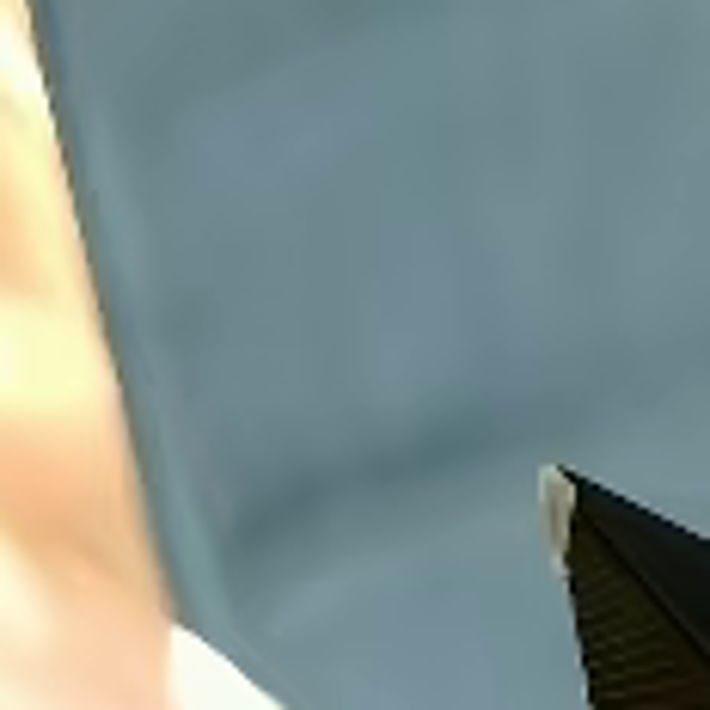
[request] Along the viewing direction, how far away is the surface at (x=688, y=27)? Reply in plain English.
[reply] Close to 0.255 m.
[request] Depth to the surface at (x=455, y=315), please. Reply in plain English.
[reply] Estimated at 0.272 m.
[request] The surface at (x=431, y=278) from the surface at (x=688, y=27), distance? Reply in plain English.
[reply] Somewhere around 0.062 m.
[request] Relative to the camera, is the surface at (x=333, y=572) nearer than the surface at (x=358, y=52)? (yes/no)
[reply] No.
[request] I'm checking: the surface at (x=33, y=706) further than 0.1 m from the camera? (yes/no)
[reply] Yes.
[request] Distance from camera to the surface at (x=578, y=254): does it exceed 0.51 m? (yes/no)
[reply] No.
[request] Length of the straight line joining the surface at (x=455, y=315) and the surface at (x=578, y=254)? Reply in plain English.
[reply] About 0.025 m.
